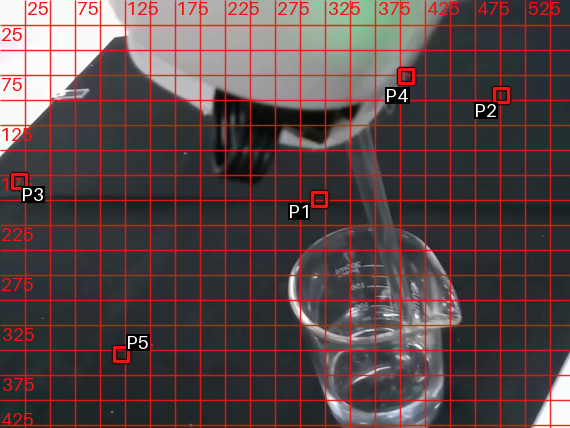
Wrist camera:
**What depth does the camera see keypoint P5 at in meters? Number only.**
0.362

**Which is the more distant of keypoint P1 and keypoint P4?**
keypoint P4

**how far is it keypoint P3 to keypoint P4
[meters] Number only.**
0.396

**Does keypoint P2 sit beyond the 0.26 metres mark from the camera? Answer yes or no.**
Yes

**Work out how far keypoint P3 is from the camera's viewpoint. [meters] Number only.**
0.542

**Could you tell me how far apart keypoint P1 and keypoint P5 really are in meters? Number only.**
0.185

